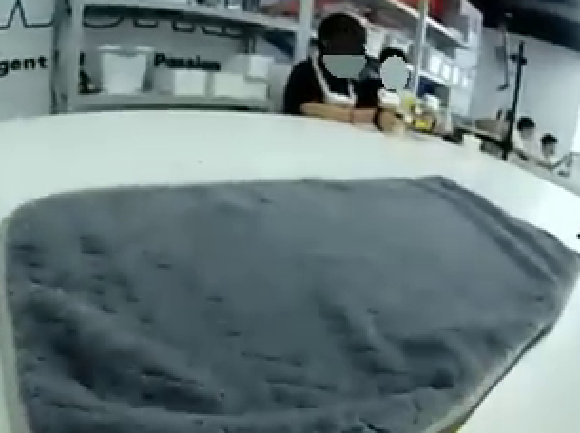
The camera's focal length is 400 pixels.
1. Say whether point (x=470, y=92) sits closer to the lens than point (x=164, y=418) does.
no
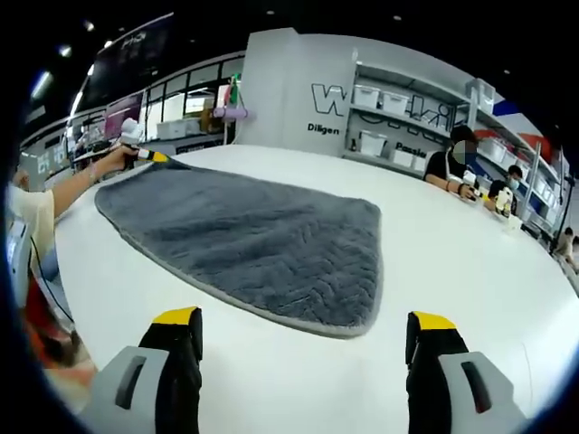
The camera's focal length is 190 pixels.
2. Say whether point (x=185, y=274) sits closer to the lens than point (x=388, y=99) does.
yes
